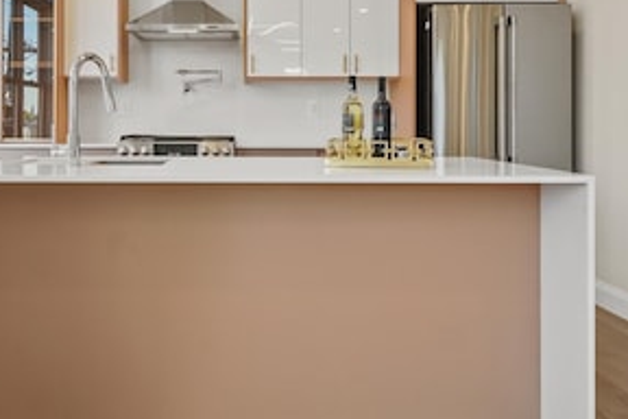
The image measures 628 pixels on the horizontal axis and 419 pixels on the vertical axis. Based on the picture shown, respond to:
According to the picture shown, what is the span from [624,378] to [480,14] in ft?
6.92

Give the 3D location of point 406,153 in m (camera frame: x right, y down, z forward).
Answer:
(0.30, -0.20, 2.17)

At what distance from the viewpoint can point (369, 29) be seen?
4255 millimetres

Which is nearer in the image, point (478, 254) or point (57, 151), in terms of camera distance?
point (478, 254)

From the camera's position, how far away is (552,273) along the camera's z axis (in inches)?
86.8

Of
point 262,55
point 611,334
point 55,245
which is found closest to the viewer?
point 55,245

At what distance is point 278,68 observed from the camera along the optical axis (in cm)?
427

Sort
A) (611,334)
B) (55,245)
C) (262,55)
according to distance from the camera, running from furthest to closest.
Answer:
(262,55) > (611,334) > (55,245)

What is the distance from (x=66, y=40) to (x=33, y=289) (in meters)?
2.49

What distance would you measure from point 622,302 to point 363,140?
2.15 m

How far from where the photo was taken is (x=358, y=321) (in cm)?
226

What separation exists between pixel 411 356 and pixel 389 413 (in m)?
0.20

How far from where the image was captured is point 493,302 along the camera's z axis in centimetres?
229

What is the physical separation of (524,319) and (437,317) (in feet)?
0.96

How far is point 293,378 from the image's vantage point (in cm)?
228

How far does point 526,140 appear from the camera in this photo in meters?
3.81

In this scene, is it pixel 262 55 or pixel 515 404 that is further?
pixel 262 55

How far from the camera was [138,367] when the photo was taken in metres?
2.22

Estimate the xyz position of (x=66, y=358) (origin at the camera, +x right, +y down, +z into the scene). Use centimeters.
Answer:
(-85, 50, 219)

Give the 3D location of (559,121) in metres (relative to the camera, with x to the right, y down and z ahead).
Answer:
(1.40, -0.53, 3.83)

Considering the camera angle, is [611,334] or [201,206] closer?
[201,206]

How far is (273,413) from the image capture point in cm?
228

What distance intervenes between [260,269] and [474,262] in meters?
0.72
